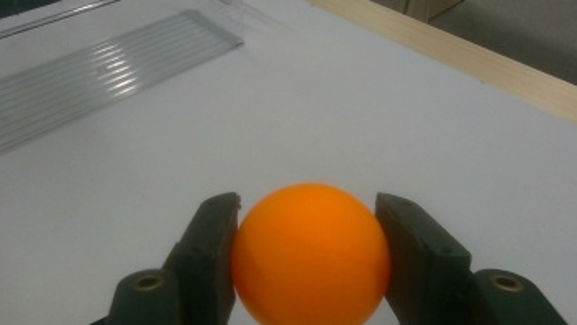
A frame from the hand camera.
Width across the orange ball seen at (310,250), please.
Approx. 0.036 m
